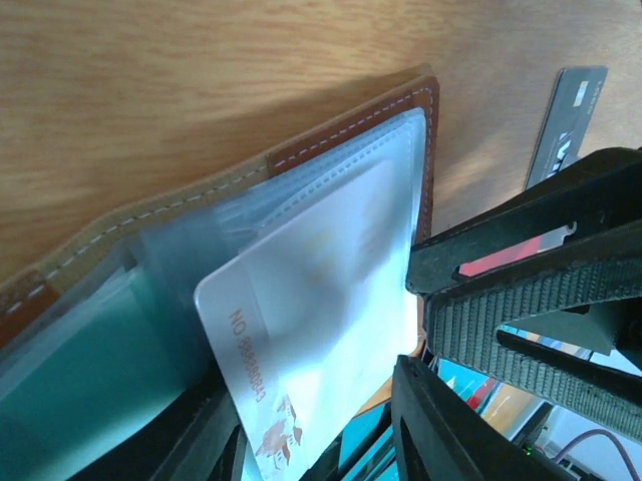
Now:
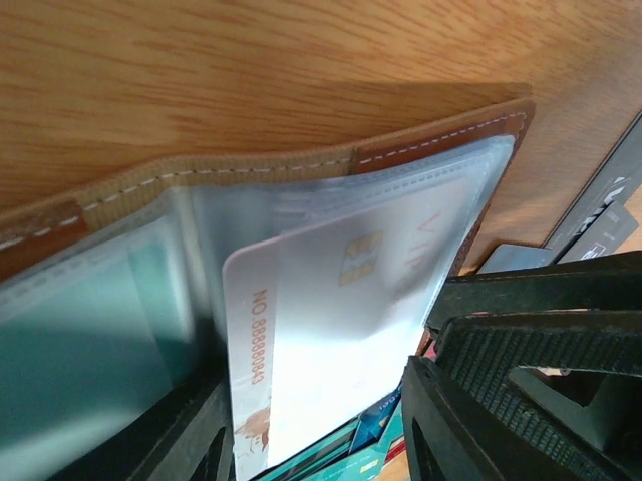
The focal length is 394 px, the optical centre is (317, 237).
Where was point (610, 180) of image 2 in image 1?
[555, 138]
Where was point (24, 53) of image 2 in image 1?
[92, 171]
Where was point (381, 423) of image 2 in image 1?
hidden
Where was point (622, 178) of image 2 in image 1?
[565, 134]
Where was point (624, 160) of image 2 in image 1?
[560, 119]
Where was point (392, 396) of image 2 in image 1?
hidden
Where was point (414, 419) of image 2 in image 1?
on the gripper
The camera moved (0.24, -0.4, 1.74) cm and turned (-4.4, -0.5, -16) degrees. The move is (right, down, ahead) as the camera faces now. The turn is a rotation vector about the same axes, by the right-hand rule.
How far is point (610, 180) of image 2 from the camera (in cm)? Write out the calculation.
Match in image 1: (555, 138)
Lens distortion: small
Corrected for the turn = (555, 138) rotated by (4.4, 0.5, 16) degrees = (586, 177)
Parallax in x = 586 − 610 = -24 px
Pixels from centre = 586 − 317 = 269 px
Depth = (focal length × move right − pixels from centre × move ahead) ÷ parallax = (394 × 0.24 − 269 × 1.74) ÷ (-24) = (94.56 − 468.06) ÷ (-24) = -373.5 ÷ (-24) = 15.6 cm
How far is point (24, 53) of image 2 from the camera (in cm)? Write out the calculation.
Match in image 1: (92, 171)
Lens distortion: small
Corrected for the turn = (92, 171) rotated by (4.4, 0.5, 16) degrees = (123, 80)
Parallax in x = 123 − 24 = 99 px
Pixels from centre = 123 − 317 = -194 px
Depth = (focal length × move right − pixels from centre × move ahead) ÷ parallax = (394 × 0.24 − (-194) × 1.74) ÷ 99 = (94.56 − (-337.56)) ÷ 99 = 432.12 ÷ 99 = 4.4 cm
